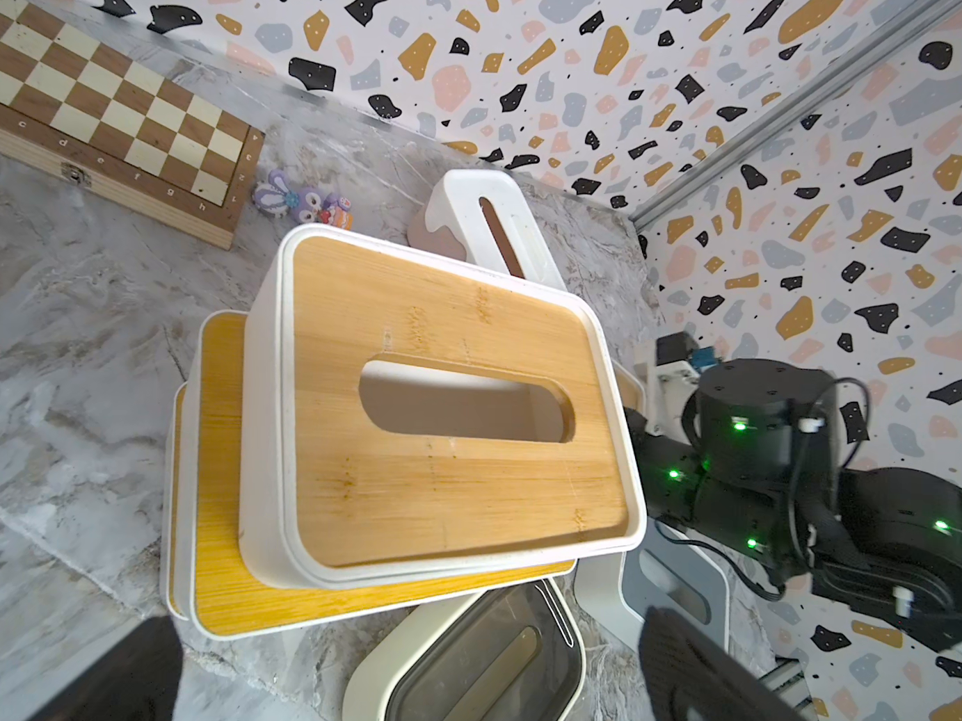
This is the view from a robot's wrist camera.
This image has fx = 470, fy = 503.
Operator: If the gripper's lateral error is its position minus the small purple toy located at (304, 201)'s, with rightward positive in the camera view, is that error negative or positive?
(a) positive
(b) negative
Robot: (a)
Operator: Should a rope on the small purple toy located at (304, 201) be pulled rightwards to centre it in the frame?
(a) no
(b) yes
Robot: (b)
Operator: Stretching a string straight from the camera to each, which of the small purple toy located at (304, 201) or the yellow lid located at (225, 516) needs less string?
(a) the yellow lid
(b) the small purple toy
Robot: (a)
